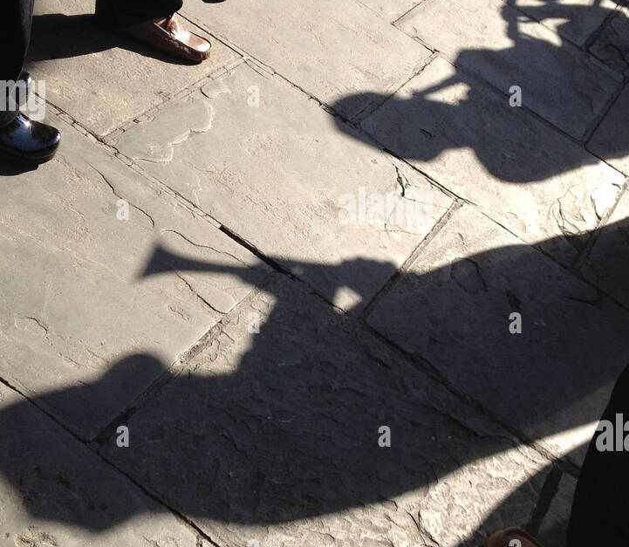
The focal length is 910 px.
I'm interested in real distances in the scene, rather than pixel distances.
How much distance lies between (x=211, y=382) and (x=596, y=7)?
383cm

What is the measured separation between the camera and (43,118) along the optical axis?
3.07 m

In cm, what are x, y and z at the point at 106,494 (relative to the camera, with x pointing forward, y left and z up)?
(222, 49, -53)

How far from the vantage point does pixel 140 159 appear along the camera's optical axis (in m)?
3.08

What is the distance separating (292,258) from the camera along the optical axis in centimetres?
300

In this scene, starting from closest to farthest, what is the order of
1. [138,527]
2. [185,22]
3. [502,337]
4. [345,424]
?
[138,527] < [345,424] < [502,337] < [185,22]

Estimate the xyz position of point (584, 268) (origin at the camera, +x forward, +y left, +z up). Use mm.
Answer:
(3490, -1059, 20)

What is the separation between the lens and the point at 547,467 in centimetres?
271

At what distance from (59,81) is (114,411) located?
4.52ft

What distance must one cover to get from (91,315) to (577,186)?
2238 mm

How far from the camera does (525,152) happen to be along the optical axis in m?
3.90

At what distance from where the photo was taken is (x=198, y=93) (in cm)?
342

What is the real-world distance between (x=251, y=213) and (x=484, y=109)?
146 cm

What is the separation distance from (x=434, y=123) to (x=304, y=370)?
155cm

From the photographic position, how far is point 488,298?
317 centimetres

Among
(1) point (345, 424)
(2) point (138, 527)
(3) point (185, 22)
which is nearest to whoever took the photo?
(2) point (138, 527)

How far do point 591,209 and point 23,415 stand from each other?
248cm

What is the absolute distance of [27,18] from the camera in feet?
8.65

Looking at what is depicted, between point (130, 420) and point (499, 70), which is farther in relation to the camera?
point (499, 70)

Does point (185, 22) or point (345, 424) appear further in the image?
point (185, 22)

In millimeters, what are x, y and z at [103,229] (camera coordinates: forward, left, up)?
(2802, 637, 136)

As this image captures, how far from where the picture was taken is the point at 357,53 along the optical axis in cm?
397
